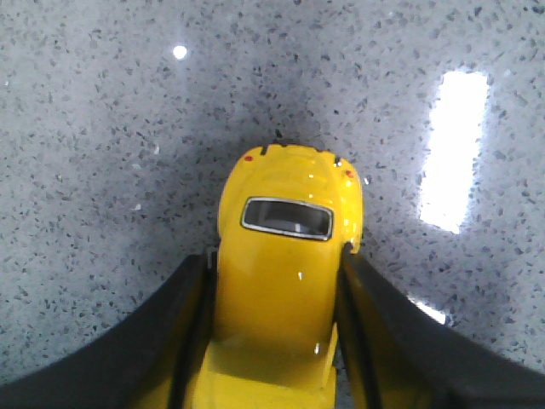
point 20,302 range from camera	177 millimeters
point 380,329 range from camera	82 millimeters
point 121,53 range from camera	157 millimeters
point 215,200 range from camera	156 millimeters
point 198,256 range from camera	115 millimeters
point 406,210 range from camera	144 millimeters
